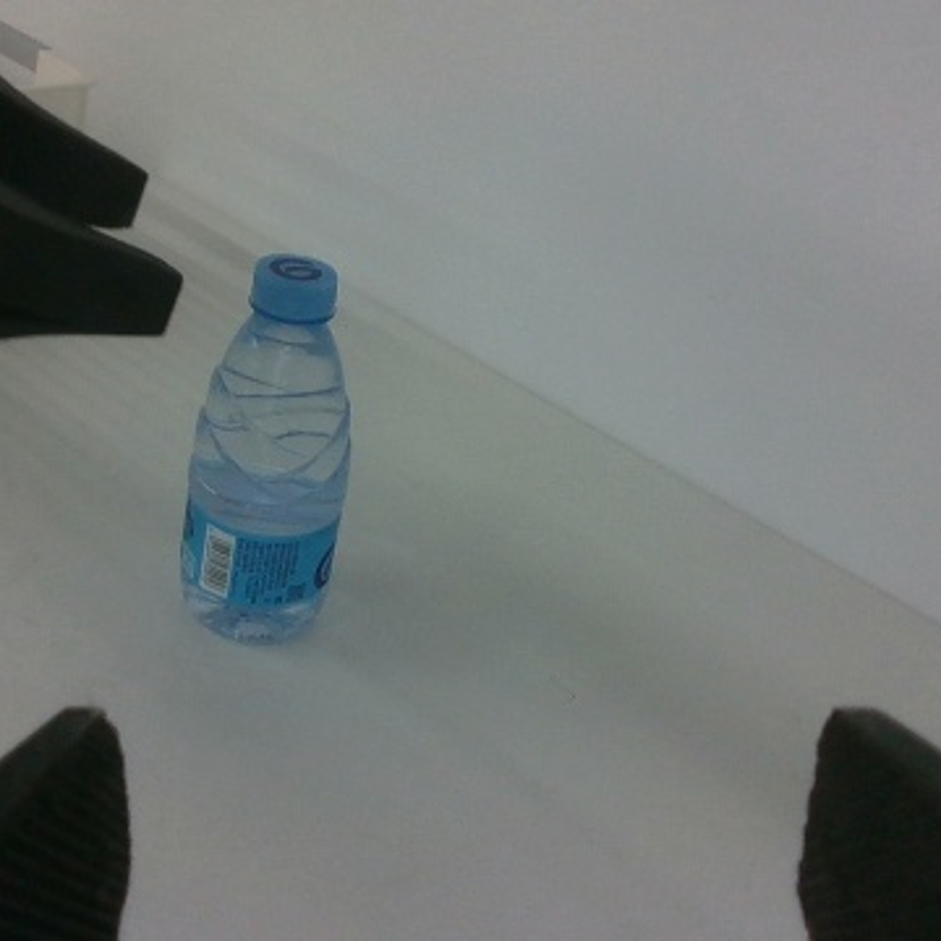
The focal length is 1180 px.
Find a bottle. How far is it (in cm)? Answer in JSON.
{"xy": [270, 443], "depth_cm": 44.3}
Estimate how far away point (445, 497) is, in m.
0.629
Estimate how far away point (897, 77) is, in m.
0.544
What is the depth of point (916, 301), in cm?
57.4
